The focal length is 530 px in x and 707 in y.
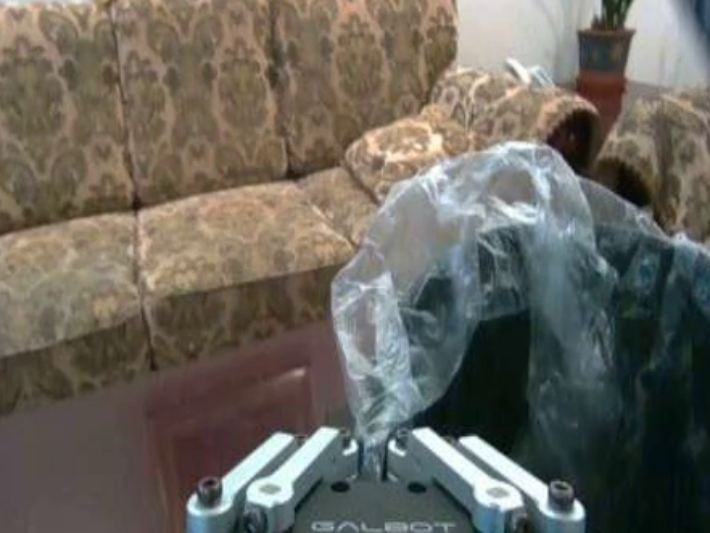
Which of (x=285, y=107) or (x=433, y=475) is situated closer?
(x=433, y=475)

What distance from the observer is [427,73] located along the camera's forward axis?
6.654 ft

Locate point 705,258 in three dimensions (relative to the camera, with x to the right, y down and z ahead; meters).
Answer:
(0.171, -0.003, 0.259)

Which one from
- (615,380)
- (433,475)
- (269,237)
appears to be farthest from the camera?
(269,237)

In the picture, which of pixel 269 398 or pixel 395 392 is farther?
pixel 269 398

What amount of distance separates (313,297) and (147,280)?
1.363 ft

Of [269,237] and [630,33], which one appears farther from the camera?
[630,33]

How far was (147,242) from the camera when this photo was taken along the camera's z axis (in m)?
1.45

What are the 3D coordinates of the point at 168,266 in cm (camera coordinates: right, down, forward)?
(-47.5, -0.1, 131.0)

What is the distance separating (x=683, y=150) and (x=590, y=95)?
1150 millimetres

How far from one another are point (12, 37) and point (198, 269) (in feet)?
2.79

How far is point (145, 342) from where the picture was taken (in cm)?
123.7

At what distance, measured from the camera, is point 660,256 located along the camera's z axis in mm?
265

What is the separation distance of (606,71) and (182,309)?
2.19 m

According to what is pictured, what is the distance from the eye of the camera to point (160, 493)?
686mm

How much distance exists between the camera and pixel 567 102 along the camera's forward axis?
1596 mm

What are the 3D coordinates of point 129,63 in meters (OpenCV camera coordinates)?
(-0.732, -0.494, 1.654)

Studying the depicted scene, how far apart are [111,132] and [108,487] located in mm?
1185

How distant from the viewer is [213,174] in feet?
5.81

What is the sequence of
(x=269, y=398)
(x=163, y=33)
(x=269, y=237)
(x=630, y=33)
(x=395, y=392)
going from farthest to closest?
(x=630, y=33) > (x=163, y=33) > (x=269, y=237) > (x=269, y=398) > (x=395, y=392)

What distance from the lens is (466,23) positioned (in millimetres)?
2444

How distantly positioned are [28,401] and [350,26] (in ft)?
4.45

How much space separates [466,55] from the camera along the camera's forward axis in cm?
248.8
